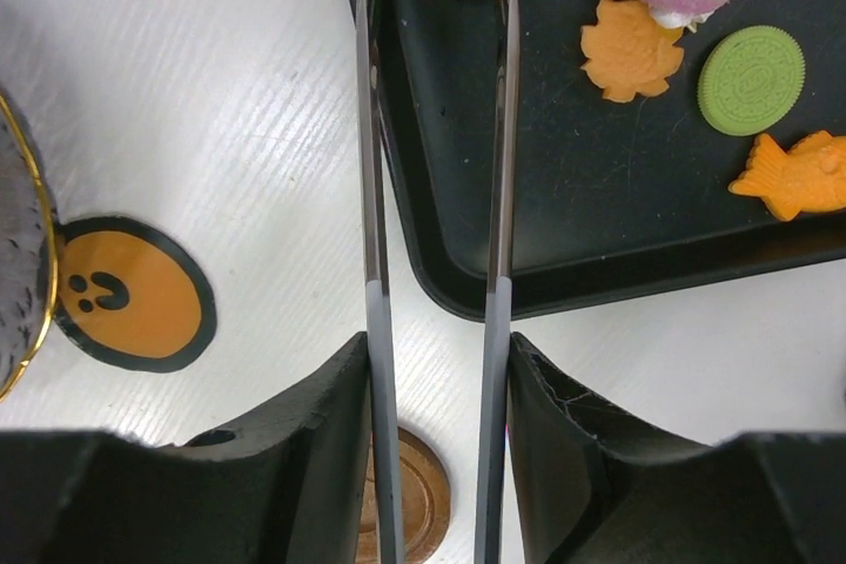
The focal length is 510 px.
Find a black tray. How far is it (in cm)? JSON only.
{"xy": [561, 276], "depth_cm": 24.9}
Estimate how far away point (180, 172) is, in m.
0.242
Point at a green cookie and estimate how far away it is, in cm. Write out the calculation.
Position in the image: (752, 80)
Opposite edges: (716, 46), (785, 115)
Size in pixels = sqrt((785 - 716)^2 + (115 - 46)^2) = 98 px
Real size ≈ 4.5 cm
Distance from the camera = focal length * real size / size in pixels = 510 * 4.5 / 98 = 23.4 cm
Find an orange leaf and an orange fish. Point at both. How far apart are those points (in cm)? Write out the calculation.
Orange leaf: at (630, 53), depth ≈ 21.2 cm
Orange fish: at (812, 175), depth ≈ 22.6 cm
Gap in the image plane ≈ 9.9 cm
Depth gap = 22.6 - 21.2 = 1.4 cm
Straight-line distance = sqrt(gap in the image plane^2 + depth gap^2) = sqrt(9.9^2 + 1.4^2) = 10.0 cm
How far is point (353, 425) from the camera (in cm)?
9.0
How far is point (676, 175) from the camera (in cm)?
24.0
